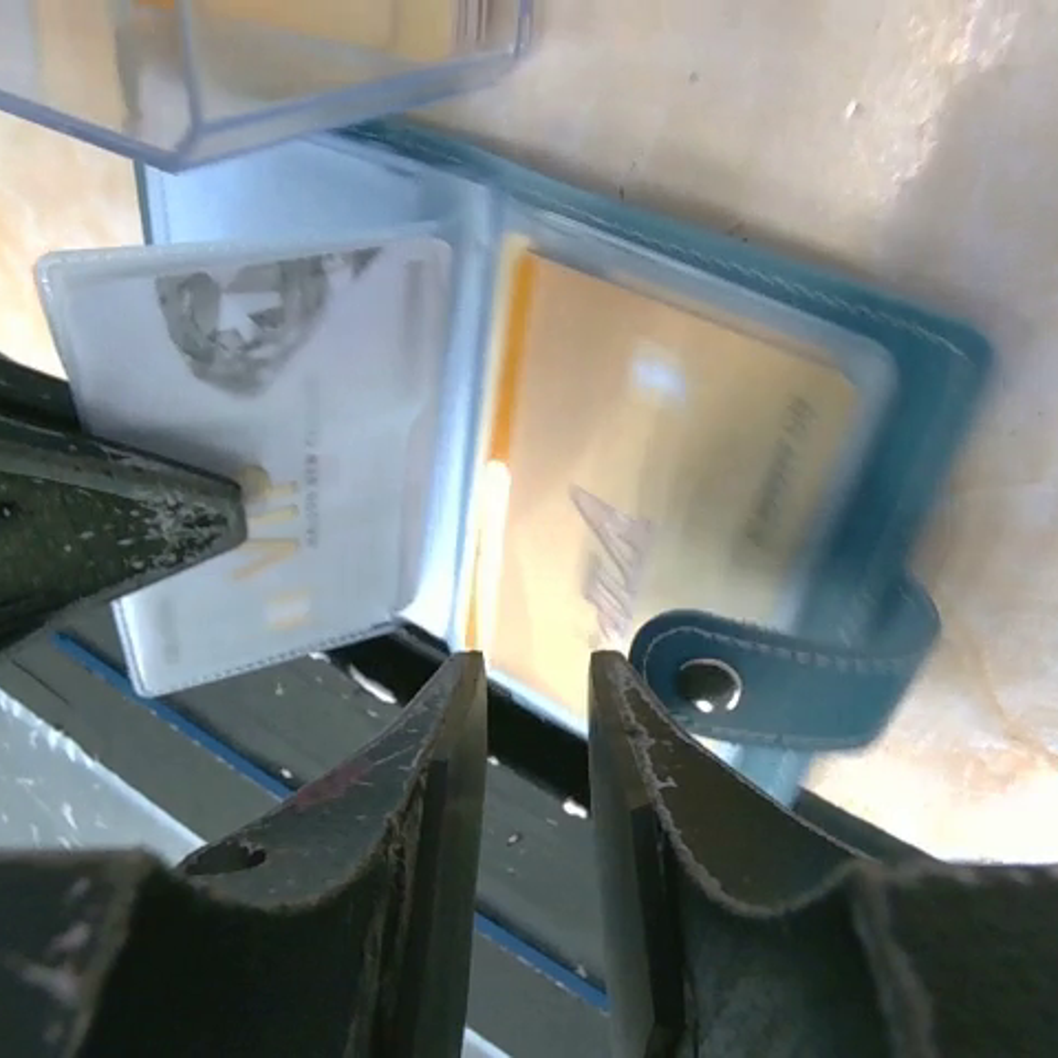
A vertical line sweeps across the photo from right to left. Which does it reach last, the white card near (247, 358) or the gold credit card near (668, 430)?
The white card.
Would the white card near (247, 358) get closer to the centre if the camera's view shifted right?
No.
